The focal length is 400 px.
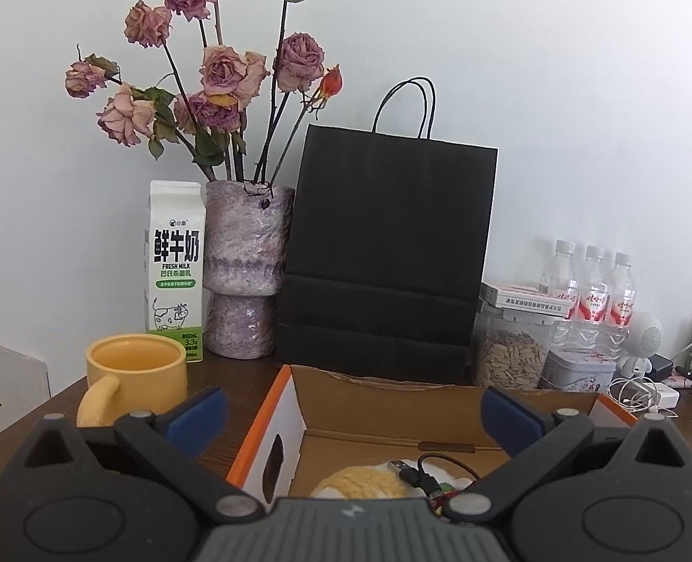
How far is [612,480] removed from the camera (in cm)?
5.5

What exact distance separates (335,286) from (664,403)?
545 millimetres

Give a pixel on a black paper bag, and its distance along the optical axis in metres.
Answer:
(386,266), 0.504 metres

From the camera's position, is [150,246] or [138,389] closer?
[138,389]

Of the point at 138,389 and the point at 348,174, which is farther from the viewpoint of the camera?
the point at 348,174

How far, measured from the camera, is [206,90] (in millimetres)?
384

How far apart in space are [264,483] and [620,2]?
0.947m

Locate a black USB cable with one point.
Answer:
[411, 475]

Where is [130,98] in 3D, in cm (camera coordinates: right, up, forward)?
(-25.0, 21.3, 37.9)

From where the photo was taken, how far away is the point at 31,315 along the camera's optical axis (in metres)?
0.671

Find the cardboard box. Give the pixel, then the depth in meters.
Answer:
(394, 406), 0.355 meters

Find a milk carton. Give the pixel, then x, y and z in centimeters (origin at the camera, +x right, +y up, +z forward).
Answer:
(175, 270), at (-21.0, 1.4, 46.2)

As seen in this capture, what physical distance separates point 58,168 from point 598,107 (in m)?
1.019

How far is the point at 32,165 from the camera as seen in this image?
0.622 metres

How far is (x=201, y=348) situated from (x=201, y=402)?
0.417 m

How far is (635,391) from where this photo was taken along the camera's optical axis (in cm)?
49.6

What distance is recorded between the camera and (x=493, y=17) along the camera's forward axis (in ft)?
1.760

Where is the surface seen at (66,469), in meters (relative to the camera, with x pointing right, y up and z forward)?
(-0.055, -0.036, 0.057)

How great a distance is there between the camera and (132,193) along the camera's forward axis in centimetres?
61.8

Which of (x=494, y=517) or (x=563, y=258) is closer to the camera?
(x=494, y=517)

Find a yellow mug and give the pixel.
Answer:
(138, 370)

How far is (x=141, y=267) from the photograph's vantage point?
2.083ft
